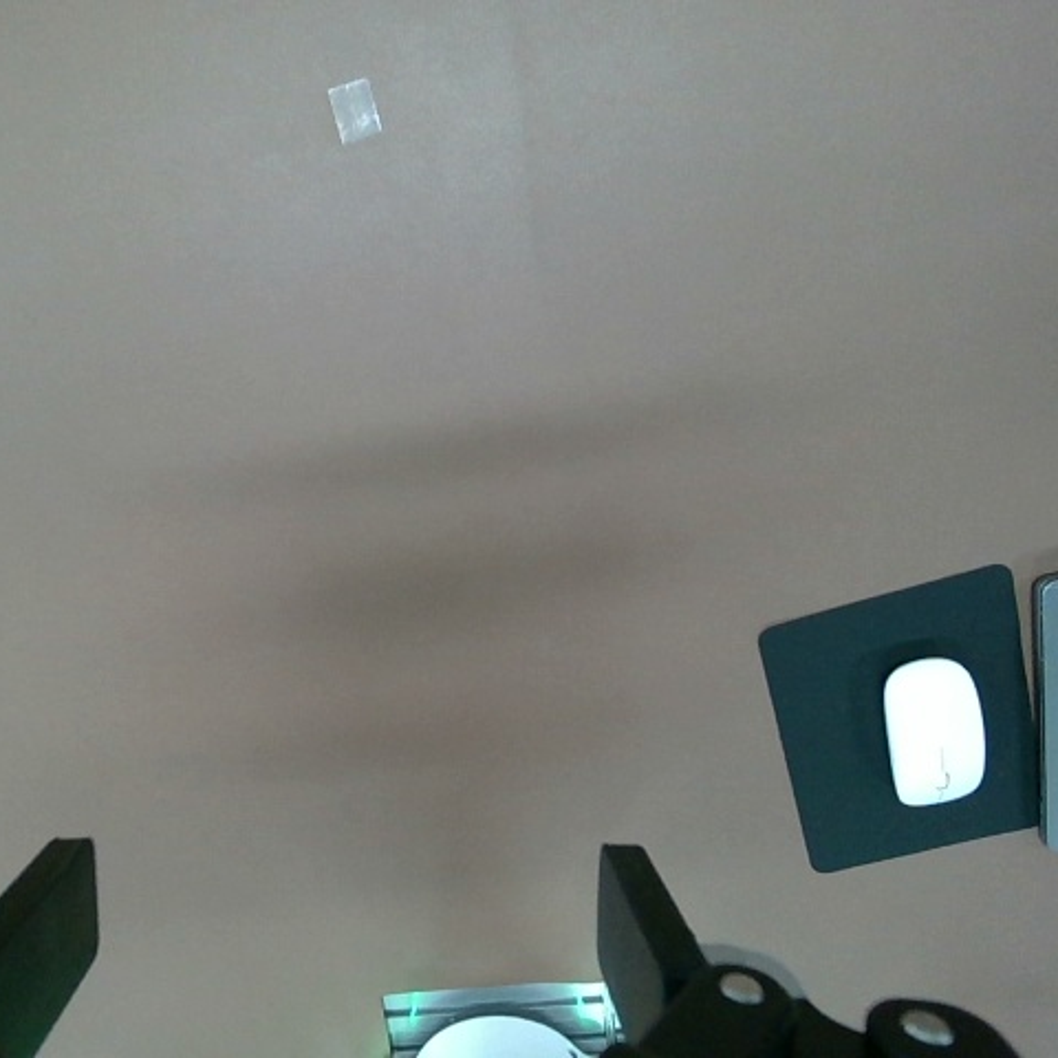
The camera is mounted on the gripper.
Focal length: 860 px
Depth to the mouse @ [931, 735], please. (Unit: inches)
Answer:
22.4 in
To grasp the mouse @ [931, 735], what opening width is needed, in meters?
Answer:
0.063 m
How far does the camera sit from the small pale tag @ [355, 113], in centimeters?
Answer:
48.4 cm
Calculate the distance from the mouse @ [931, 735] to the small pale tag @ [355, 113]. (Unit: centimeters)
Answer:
54.0 cm
